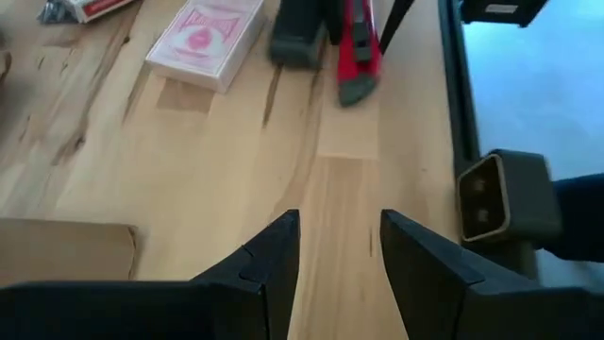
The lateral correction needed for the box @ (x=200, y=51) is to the left.
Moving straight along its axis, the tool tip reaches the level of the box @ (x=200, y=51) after 179 mm.
